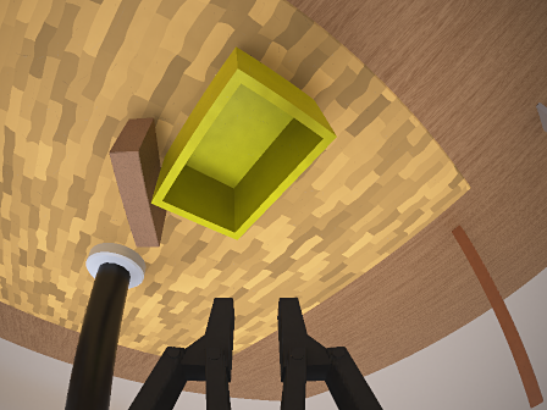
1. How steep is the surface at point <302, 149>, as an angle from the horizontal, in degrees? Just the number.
90
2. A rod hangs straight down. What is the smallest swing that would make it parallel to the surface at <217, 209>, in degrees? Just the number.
0
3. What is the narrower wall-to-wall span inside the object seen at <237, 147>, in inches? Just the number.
3
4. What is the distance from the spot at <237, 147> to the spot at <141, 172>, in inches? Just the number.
4
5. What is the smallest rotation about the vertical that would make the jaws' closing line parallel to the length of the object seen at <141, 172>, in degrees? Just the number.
86
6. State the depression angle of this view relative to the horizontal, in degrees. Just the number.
48
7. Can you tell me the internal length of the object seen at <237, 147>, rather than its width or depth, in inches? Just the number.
5
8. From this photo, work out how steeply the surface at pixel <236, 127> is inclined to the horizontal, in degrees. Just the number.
0
